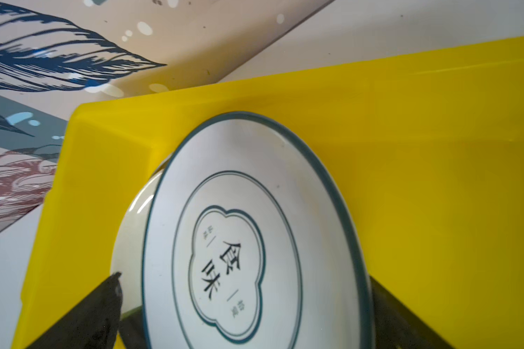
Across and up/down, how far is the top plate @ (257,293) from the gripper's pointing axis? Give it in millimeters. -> Shift 11 mm right and 34 mm down.
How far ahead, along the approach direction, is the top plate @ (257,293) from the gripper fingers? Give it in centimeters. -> The top plate @ (257,293): 2.0 cm.
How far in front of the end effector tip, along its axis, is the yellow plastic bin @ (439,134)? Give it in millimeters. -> 94 mm.
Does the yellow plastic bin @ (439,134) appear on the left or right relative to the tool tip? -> It's right for the yellow plastic bin @ (439,134).
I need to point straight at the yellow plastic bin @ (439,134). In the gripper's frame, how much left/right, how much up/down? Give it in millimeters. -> Go 147 mm right and 21 mm up.
